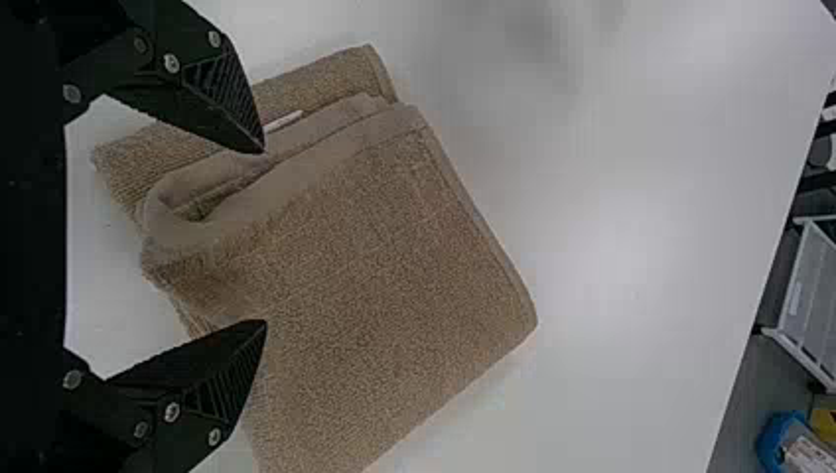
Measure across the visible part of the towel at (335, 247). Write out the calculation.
Real span ≈ 17.7 cm
Opposite edges: (190, 332), (457, 176)
Span in the image = √((457 − 190)² + (332 − 176)²) = 309 px
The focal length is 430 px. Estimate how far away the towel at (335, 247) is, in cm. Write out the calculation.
Distance = focal length × real span ÷ span in the image = 430 × 17.7 ÷ 309 = 24.6 cm
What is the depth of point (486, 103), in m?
0.327
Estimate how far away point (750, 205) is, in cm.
42.6
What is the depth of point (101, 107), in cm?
23.1
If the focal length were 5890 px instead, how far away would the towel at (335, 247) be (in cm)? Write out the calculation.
Distance = focal length × real span ÷ span in the image = 5890 × 17.7 ÷ 309 = 337.4 cm
